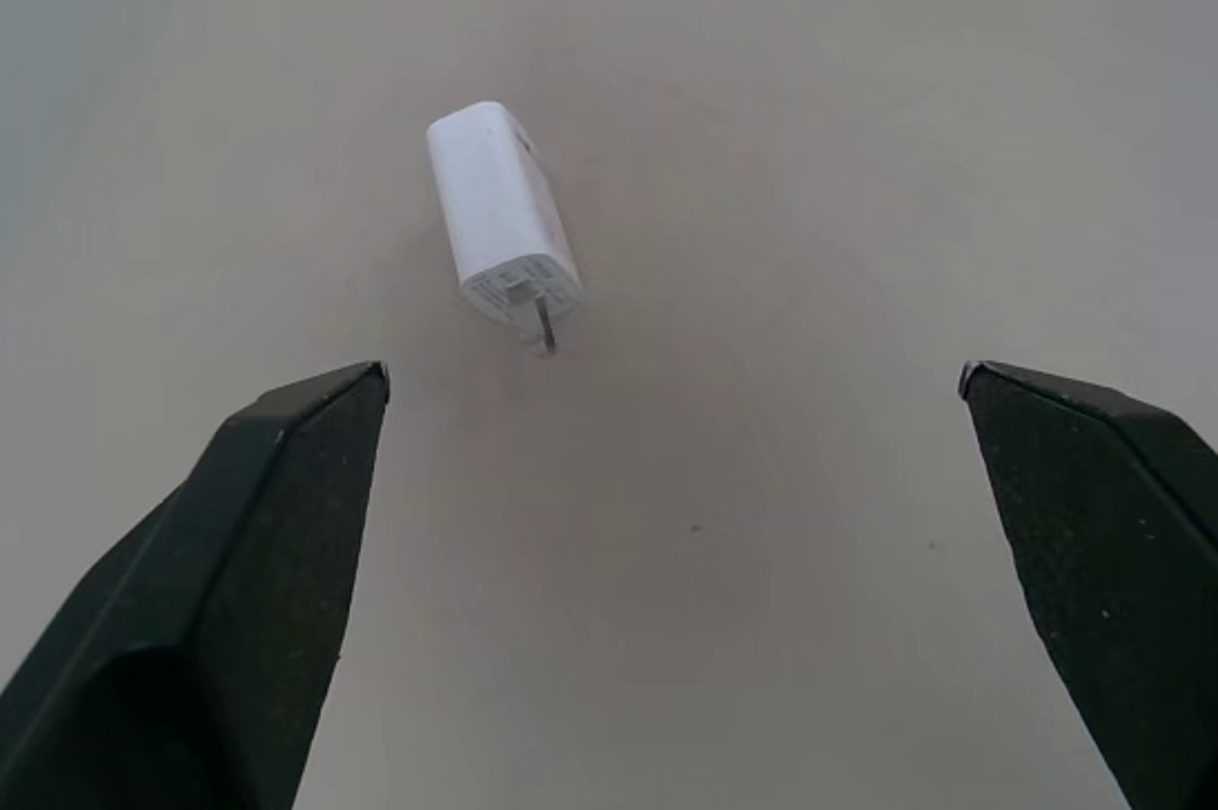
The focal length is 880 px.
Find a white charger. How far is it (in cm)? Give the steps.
Position in the image: (502, 225)
Edge pixels: (463, 109), (540, 342)
Size in pixels = sqrt((540 - 463)^2 + (342 - 109)^2) = 245 px
Actual size ≈ 5.4 cm
Depth = focal length * actual size / size in pixels = 880 * 5.4 / 245 = 19.4 cm
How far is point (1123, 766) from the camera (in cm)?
7.2
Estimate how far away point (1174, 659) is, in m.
0.066
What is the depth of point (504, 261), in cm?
17.8
